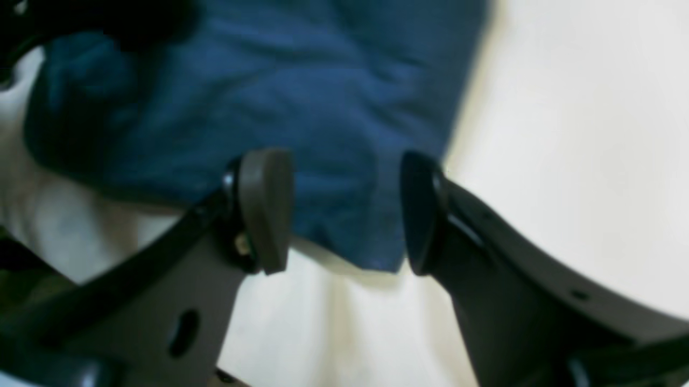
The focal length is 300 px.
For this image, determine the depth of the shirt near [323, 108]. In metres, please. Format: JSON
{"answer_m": 0.178}

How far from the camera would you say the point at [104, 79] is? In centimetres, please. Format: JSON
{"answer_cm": 18.3}

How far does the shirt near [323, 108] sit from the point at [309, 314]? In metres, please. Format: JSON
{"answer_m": 0.120}

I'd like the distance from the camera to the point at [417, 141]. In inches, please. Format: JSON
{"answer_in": 6.6}

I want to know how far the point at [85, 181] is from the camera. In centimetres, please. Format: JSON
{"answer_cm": 17.8}

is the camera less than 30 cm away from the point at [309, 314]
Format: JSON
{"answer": true}

